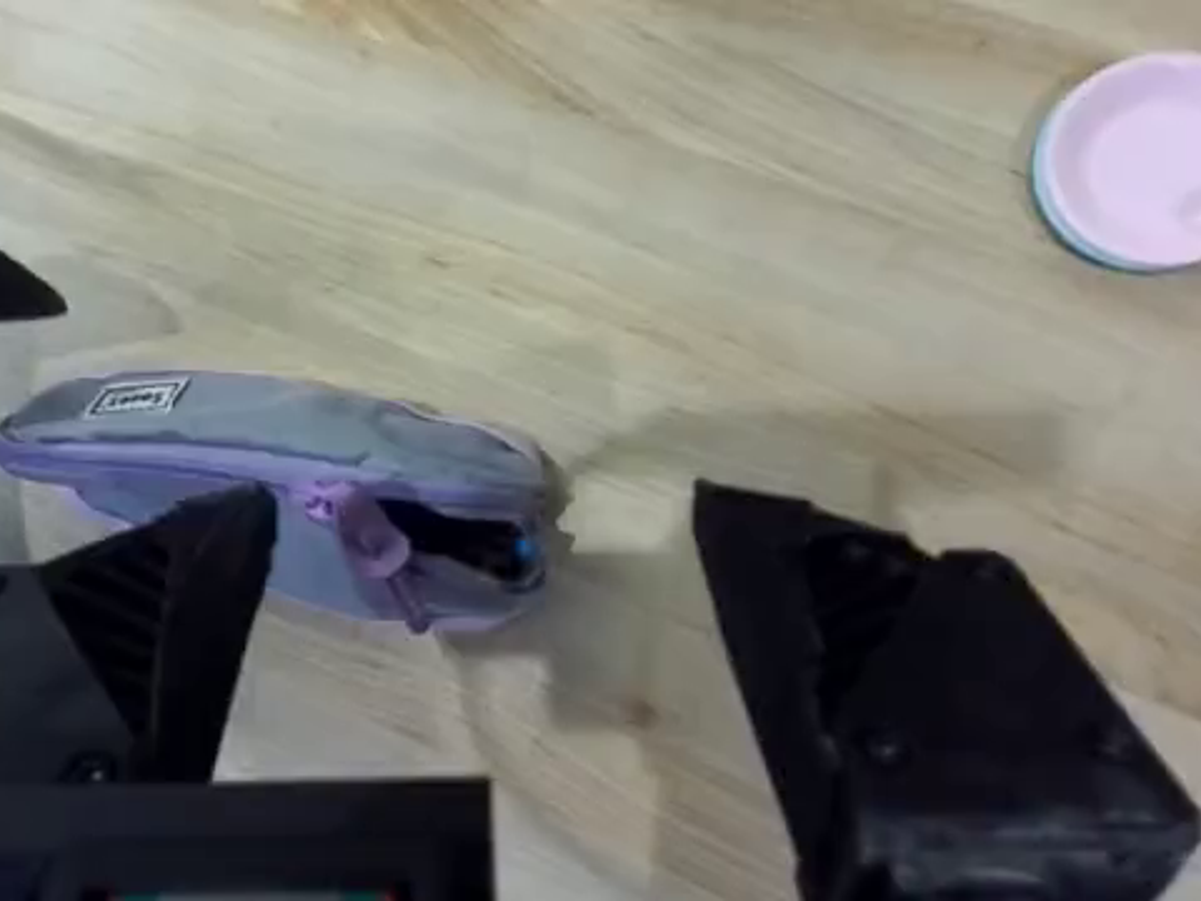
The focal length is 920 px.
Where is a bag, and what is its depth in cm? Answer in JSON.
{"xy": [266, 464], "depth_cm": 30.0}
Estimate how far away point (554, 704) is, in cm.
37.6
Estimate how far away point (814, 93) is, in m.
0.374
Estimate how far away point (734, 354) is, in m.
0.372
